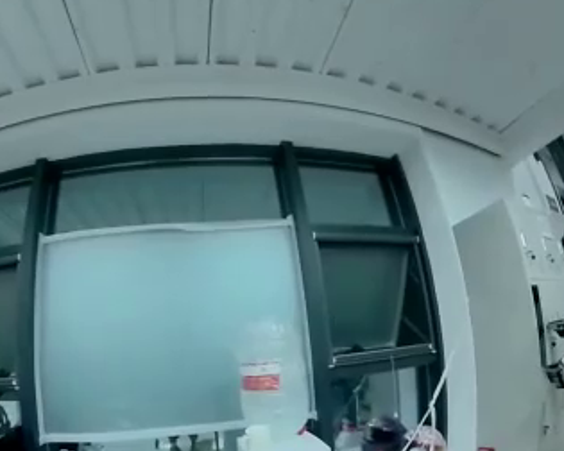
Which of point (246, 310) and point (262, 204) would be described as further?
point (262, 204)

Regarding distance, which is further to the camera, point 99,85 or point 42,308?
point 99,85

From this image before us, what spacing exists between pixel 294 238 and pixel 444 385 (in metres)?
1.371

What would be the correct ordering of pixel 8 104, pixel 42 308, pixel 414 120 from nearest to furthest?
pixel 42 308, pixel 8 104, pixel 414 120

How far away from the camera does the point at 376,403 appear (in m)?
1.749

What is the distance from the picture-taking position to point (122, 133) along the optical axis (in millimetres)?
1544

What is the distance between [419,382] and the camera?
1.667 meters

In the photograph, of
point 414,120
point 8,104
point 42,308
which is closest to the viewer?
point 42,308

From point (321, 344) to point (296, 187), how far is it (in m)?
0.966

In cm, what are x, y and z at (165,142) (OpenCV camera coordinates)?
(-71.4, -57.0, 170.5)

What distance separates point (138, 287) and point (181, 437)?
2.958 feet

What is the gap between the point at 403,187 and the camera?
2122mm

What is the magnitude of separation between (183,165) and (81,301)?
1.107 m

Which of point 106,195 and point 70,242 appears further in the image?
point 106,195

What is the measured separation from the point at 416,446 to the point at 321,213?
1593 millimetres

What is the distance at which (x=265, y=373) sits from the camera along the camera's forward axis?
0.817 metres

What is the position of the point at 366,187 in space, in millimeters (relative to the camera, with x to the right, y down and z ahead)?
(654, -313, 2238)

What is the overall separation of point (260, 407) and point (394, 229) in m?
1.507

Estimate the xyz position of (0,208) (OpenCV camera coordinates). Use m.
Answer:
(-1.915, -0.302, 1.356)

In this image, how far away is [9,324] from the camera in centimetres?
103.2

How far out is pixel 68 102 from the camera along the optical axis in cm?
132.8

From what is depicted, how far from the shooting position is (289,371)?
0.846 metres

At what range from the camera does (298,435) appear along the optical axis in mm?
757
